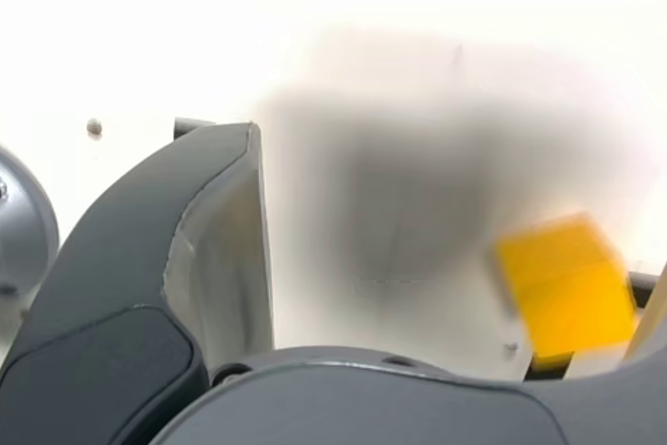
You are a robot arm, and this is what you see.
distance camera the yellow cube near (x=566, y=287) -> 21.6 centimetres
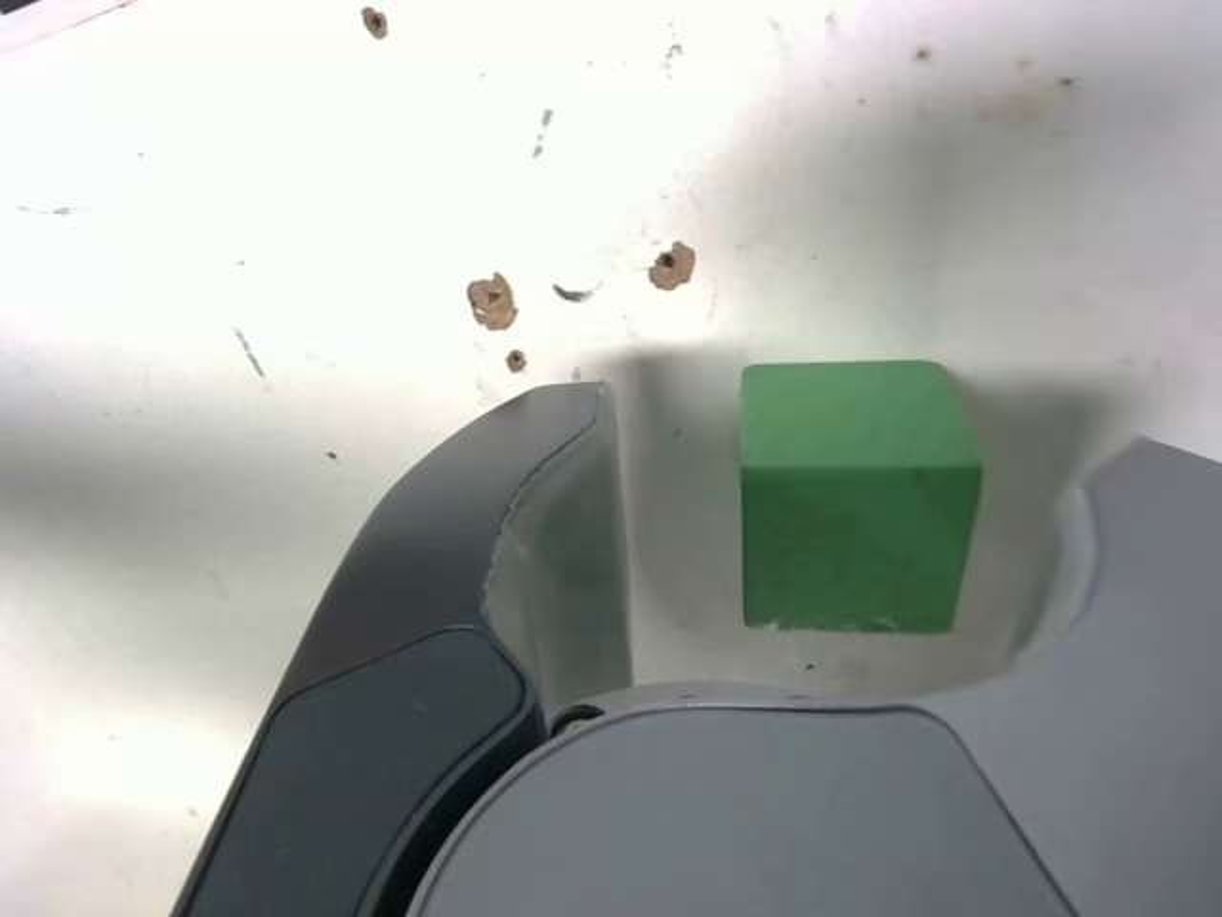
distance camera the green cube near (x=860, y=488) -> 12.6 centimetres
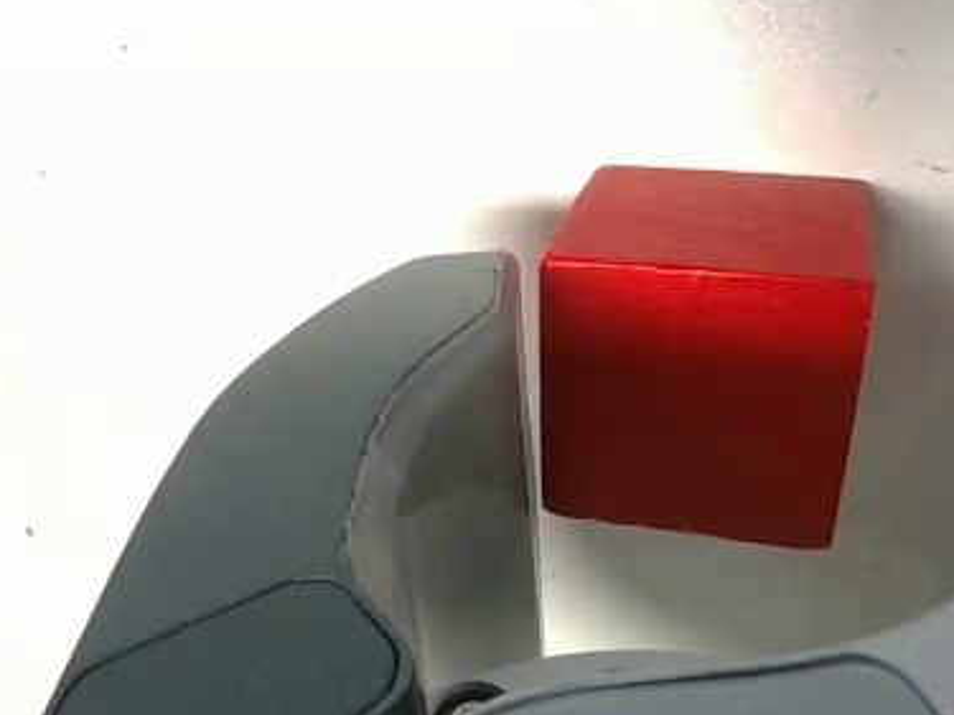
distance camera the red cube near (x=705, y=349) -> 12.1 centimetres
